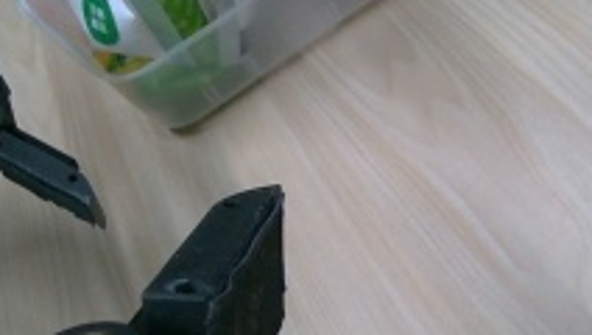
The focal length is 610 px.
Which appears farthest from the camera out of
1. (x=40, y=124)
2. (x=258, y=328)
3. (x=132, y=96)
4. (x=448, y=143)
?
(x=40, y=124)

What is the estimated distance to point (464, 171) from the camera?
248 millimetres

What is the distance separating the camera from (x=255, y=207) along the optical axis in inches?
3.69

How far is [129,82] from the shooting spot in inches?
11.49

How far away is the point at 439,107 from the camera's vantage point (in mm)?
273

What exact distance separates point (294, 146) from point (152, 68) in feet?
0.24

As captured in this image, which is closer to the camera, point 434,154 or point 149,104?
point 434,154

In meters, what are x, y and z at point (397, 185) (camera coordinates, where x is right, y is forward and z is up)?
(0.044, 0.258, -0.008)

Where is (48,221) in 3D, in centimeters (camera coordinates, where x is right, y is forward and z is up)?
(-12.6, 33.6, -2.9)

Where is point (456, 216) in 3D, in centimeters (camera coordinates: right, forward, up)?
(6.5, 23.8, -2.0)

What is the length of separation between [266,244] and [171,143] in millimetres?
252

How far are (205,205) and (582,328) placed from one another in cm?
17.8

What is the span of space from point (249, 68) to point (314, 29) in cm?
3.9

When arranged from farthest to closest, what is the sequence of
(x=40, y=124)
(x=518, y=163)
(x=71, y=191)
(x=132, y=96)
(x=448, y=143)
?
(x=40, y=124), (x=132, y=96), (x=448, y=143), (x=518, y=163), (x=71, y=191)

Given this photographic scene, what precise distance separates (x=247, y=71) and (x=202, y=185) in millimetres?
63

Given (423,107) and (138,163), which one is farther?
(138,163)

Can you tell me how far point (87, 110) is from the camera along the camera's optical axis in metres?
0.38

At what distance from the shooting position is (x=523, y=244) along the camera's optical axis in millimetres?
219

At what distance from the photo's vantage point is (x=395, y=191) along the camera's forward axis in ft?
0.84

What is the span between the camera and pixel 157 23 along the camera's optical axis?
10.86 inches

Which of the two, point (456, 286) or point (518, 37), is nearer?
point (456, 286)

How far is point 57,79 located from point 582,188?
32.9cm

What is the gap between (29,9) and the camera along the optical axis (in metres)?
0.28
